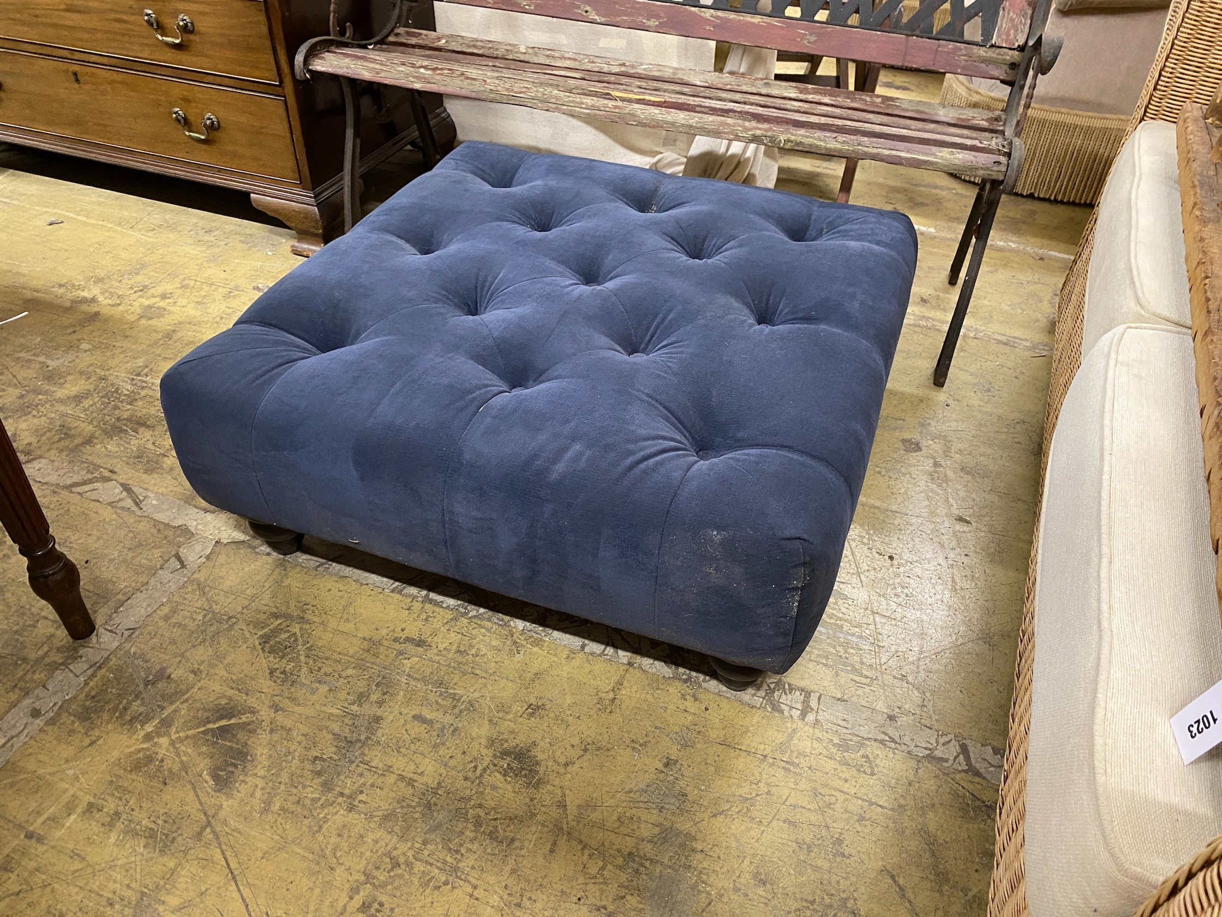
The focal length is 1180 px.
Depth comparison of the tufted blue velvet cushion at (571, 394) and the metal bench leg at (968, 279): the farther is the metal bench leg.
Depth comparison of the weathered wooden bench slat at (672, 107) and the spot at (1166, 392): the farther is the weathered wooden bench slat at (672, 107).
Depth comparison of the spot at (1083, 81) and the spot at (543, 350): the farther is the spot at (1083, 81).
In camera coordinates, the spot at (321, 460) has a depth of 161 centimetres.
